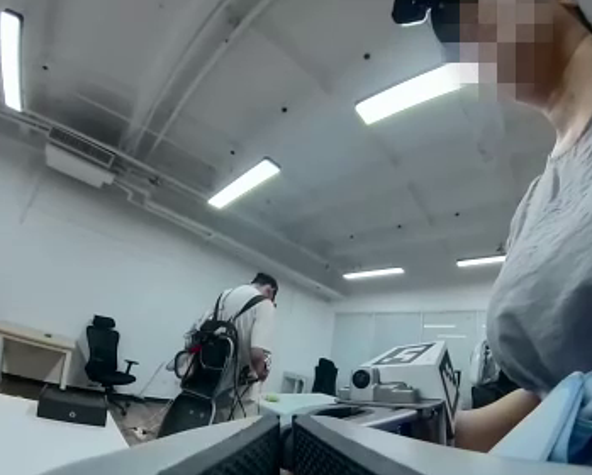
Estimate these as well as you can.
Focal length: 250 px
Tell me which of the surface at (324, 377) and the surface at (97, 409) is more distant from the lens.
It would be the surface at (324, 377).
Tell me which of the surface at (168, 168) and the surface at (424, 121) is more distant from the lens.
It would be the surface at (168, 168).
Say the depth of the surface at (89, 178).
About 290cm from the camera.
What's the range from the camera to the surface at (262, 109)?
287cm or so.
How far back from the lens is the surface at (85, 282)?
Somewhere near 287cm.
Could you work out the distance between the surface at (262, 109) and the surface at (424, 121)?
Best guess: 181cm.
